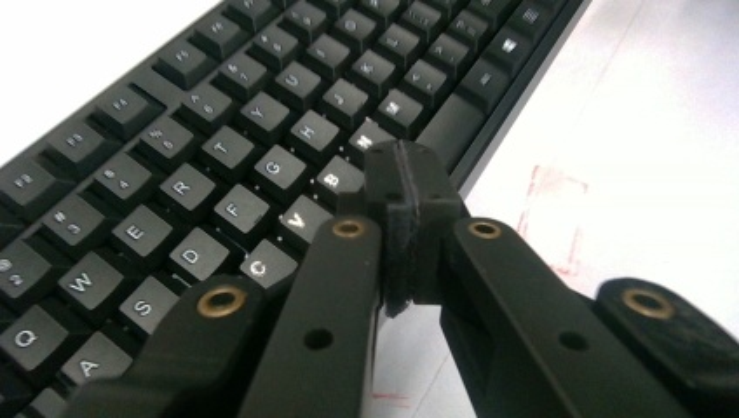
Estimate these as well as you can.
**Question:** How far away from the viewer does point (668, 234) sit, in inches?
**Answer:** 6.0 inches

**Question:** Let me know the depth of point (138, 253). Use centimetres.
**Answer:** 11.3 centimetres

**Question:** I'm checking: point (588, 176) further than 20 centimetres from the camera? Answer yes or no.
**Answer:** no

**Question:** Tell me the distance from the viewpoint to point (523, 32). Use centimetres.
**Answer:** 16.8 centimetres

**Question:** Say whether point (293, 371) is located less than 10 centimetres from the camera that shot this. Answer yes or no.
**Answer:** yes

